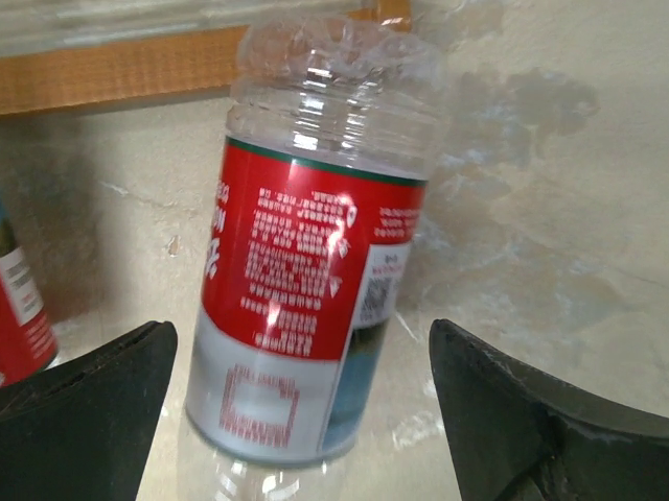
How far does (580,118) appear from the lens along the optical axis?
0.187 meters

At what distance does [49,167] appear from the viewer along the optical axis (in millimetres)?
186

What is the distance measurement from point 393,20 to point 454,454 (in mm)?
145

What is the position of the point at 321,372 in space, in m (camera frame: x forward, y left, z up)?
(0.126, 0.004, -0.034)

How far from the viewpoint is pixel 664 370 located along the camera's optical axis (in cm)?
19.8

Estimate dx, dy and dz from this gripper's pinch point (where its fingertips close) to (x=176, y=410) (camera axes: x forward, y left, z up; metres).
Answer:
(0.051, 0.060, -0.046)

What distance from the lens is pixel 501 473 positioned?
0.296 ft

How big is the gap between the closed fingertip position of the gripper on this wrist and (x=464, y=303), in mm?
81

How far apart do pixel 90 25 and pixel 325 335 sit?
16.1cm

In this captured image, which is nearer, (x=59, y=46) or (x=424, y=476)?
(x=59, y=46)

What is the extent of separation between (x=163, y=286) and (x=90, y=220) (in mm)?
42

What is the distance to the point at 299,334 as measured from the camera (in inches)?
4.76

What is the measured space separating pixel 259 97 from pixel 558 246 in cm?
14.2

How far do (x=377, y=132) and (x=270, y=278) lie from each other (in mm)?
47

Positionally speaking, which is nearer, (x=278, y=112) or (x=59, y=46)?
(x=278, y=112)

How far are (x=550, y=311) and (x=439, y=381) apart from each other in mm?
86

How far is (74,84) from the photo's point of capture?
162 mm

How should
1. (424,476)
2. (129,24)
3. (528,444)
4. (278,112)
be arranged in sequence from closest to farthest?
(528,444), (278,112), (129,24), (424,476)

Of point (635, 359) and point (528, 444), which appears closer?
point (528, 444)

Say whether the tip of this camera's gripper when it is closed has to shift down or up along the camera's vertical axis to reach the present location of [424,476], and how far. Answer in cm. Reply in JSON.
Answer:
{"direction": "down", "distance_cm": 7.7}

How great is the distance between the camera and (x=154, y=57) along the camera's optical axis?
16.1 cm

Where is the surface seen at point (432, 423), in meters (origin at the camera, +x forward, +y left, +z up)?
(0.200, -0.043, -0.077)

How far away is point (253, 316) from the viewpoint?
0.397 feet

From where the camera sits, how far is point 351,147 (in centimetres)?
11.2

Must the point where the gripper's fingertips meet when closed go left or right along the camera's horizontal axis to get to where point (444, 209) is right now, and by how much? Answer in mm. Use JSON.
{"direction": "right", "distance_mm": 57}

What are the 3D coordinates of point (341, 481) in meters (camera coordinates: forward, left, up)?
(0.202, -0.003, -0.105)

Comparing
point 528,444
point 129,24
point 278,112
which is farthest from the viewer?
point 129,24
